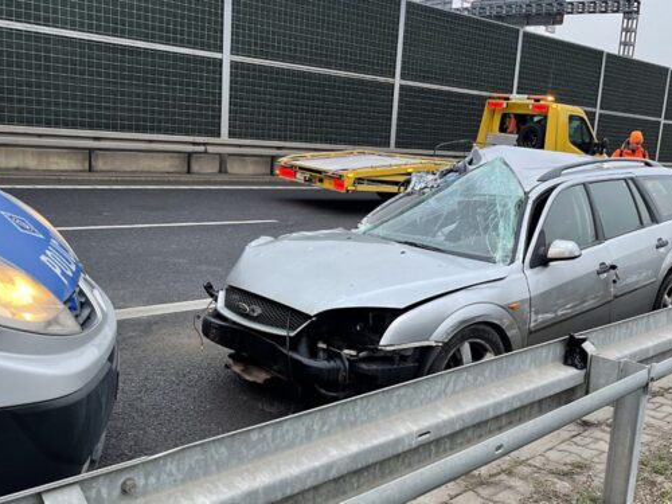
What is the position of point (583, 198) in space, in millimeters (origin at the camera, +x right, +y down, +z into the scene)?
(1768, -383, 5180)

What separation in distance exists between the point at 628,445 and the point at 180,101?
14.2 meters

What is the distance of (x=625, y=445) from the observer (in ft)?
9.61

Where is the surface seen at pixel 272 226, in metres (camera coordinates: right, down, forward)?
(-0.88, -0.36, 10.43)

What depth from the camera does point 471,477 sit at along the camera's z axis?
3.47 meters

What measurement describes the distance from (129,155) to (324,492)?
43.7 feet

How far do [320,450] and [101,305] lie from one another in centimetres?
151

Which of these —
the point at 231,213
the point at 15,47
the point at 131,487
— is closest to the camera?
the point at 131,487

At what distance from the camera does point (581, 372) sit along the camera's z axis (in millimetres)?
2943

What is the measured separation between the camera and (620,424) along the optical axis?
9.65 feet

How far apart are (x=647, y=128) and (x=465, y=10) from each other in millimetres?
28881

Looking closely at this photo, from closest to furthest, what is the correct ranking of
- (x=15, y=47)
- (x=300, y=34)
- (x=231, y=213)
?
1. (x=231, y=213)
2. (x=15, y=47)
3. (x=300, y=34)

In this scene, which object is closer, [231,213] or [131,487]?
[131,487]

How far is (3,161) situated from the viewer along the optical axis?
13.2 meters

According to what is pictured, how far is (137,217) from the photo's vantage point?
1013cm

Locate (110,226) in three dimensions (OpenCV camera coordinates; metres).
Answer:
(-2.73, -0.31, 9.26)

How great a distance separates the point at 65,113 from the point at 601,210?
11836 mm

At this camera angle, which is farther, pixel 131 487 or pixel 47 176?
pixel 47 176

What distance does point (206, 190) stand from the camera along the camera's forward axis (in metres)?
13.7

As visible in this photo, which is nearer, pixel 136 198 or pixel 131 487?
pixel 131 487

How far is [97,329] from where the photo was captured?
294 centimetres

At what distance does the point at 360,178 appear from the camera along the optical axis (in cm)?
1133

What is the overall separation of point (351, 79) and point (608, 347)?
16141mm
